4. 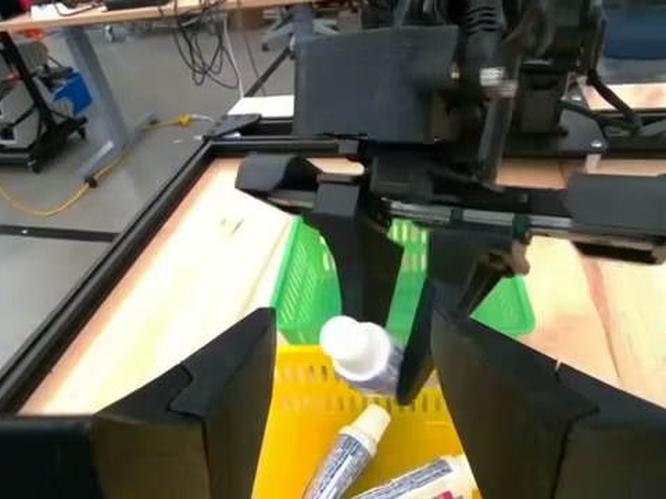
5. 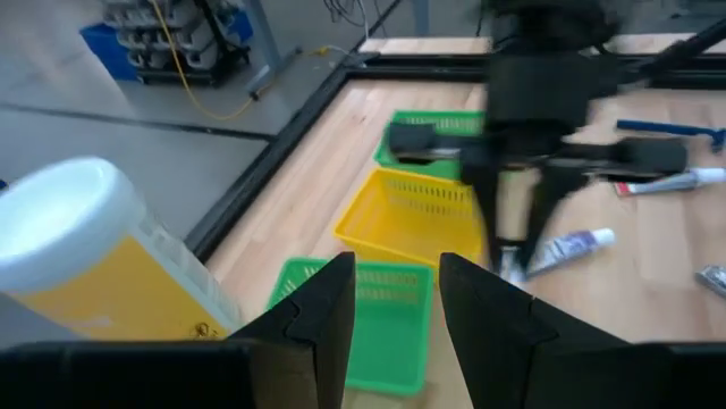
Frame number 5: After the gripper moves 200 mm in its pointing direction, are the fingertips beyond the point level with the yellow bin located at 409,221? nope
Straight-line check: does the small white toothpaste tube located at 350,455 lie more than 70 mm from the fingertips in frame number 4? yep
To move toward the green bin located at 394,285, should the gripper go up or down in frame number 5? down
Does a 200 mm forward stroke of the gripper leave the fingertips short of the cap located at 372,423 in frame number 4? nope
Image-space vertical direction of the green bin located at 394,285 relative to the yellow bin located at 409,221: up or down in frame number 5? down
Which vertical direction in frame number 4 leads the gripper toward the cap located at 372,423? down
